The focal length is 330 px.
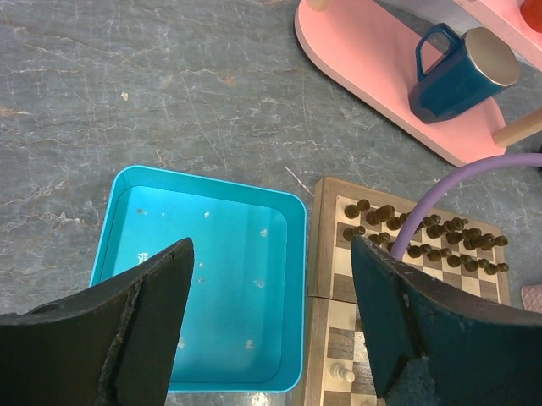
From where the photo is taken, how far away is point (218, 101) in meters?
0.41

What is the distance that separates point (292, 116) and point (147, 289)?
375mm

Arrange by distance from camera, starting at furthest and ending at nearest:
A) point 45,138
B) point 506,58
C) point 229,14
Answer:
point 229,14 → point 506,58 → point 45,138

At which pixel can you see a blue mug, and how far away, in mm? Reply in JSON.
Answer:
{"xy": [457, 76], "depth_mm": 396}

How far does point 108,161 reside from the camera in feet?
1.12

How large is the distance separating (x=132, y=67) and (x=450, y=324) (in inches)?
16.50

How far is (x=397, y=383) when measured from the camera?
0.307 feet

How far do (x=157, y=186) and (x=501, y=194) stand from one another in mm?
529

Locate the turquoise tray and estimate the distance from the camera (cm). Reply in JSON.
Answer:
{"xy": [212, 280], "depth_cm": 34.0}

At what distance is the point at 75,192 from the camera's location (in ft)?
1.06

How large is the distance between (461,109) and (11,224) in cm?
52.2

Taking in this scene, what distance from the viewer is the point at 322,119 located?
45.5 centimetres

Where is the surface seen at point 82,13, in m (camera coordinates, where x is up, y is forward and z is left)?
(0.222, 0.382, 0.226)

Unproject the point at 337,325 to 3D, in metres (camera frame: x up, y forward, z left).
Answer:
(-0.127, 0.346, -0.064)

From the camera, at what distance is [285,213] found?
1.238ft

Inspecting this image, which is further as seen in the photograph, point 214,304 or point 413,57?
point 413,57

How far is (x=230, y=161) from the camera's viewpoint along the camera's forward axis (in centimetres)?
39.0

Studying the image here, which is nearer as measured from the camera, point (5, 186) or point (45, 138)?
point (5, 186)

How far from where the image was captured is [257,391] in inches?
10.77
